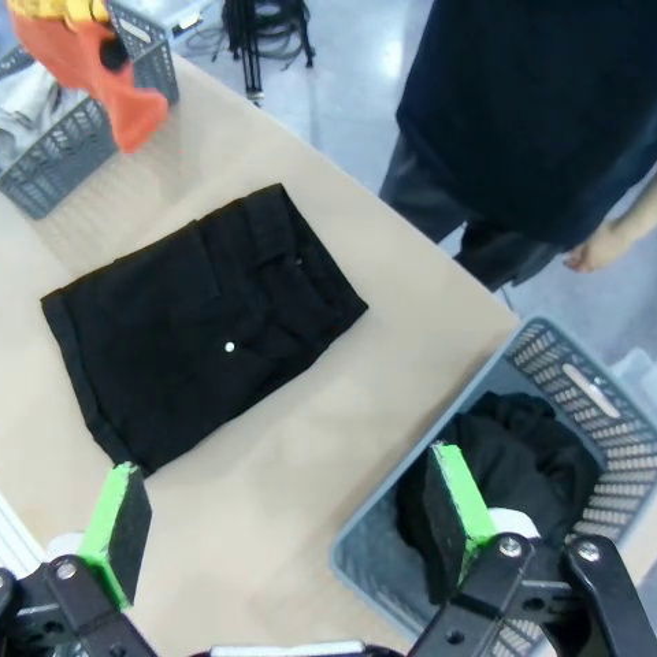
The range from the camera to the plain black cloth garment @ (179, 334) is 52.5 centimeters.
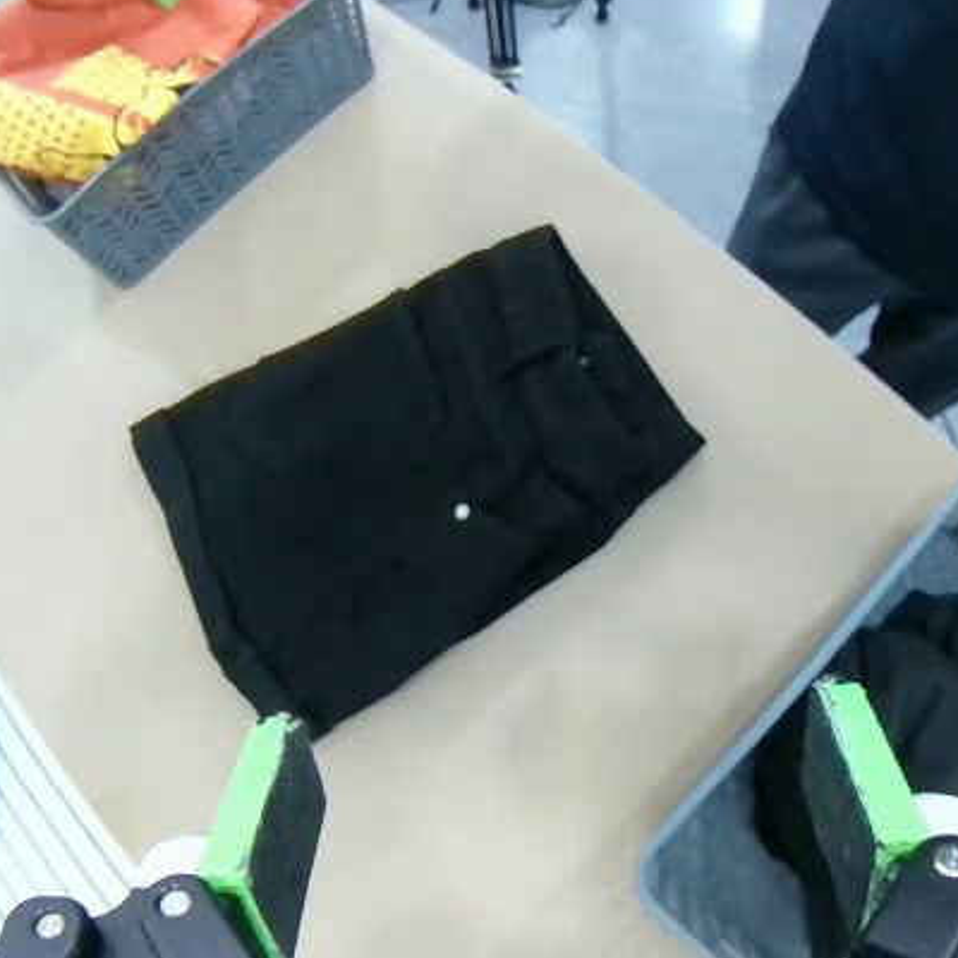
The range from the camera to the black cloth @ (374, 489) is 52.5 centimeters.
